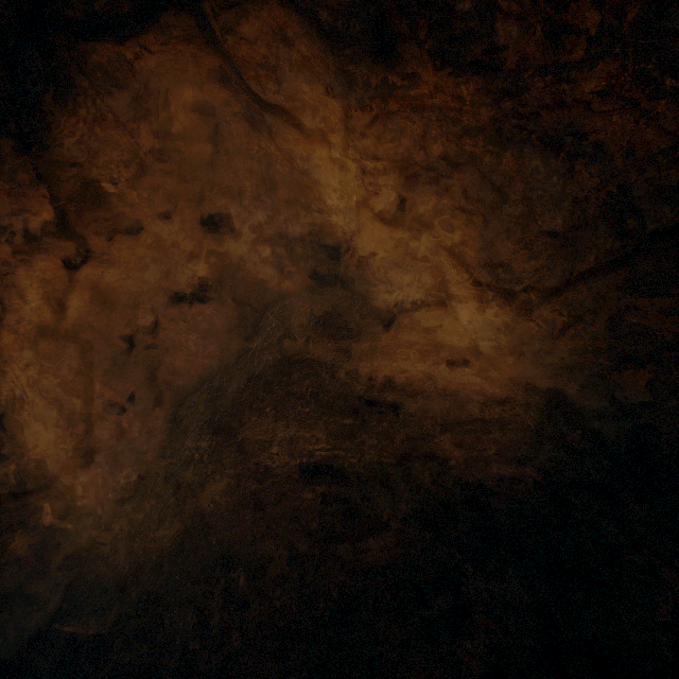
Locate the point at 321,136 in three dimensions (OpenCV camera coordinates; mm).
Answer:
(-175, -2036, 3402)

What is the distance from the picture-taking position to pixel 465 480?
8.48ft

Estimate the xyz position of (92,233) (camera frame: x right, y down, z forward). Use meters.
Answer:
(-2.41, -1.03, 3.31)

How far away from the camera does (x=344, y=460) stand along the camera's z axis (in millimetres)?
3043

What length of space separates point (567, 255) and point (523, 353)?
0.89 meters

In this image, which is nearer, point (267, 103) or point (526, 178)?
point (526, 178)

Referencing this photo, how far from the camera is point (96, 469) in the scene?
12.1 feet

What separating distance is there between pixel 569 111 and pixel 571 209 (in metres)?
0.65

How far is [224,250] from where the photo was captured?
486 cm

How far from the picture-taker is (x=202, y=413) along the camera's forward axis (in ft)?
13.8

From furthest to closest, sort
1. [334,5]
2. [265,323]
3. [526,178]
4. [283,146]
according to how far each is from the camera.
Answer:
[265,323] → [283,146] → [526,178] → [334,5]

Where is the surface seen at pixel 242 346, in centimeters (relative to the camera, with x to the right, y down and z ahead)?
(-137, 10, 478)

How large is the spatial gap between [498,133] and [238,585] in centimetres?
391

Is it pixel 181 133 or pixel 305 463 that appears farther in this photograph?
pixel 181 133

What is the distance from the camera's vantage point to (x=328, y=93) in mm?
2955

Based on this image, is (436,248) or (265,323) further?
(265,323)

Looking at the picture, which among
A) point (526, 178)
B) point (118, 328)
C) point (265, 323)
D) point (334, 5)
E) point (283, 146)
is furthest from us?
point (265, 323)

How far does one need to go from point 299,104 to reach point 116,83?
5.12ft

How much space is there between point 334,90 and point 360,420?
287cm

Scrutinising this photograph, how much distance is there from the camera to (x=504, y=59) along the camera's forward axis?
2131 millimetres

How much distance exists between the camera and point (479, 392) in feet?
10.1

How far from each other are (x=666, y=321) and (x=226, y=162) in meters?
4.59

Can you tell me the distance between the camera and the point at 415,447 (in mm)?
2900
